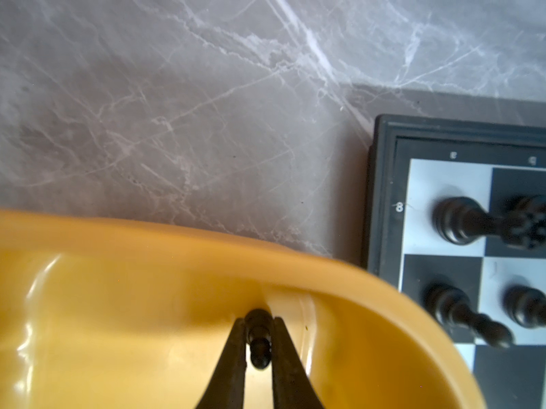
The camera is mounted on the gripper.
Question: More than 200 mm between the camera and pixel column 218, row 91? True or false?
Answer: false

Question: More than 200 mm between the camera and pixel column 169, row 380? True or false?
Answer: false

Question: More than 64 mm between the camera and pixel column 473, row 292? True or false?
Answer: true

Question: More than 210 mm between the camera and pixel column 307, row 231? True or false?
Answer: false

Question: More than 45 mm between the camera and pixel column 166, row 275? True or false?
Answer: true

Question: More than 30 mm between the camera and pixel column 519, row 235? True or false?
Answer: true

